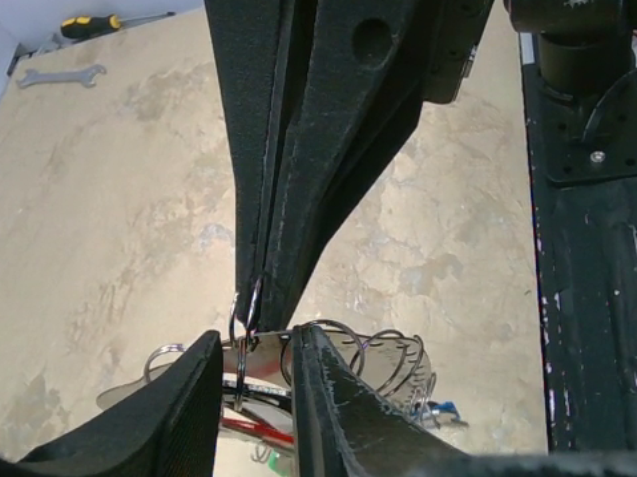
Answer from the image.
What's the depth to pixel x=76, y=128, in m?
The camera is 0.702 metres from pixel x=76, y=128.
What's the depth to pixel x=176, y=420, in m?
The camera is 0.086 metres from pixel x=176, y=420.
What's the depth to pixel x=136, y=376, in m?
The camera is 0.482 metres from pixel x=136, y=376.
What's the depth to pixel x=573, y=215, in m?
The camera is 0.413 metres from pixel x=573, y=215.
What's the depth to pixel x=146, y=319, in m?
The camera is 0.508 metres from pixel x=146, y=319.
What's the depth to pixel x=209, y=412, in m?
The camera is 0.116 metres from pixel x=209, y=412.
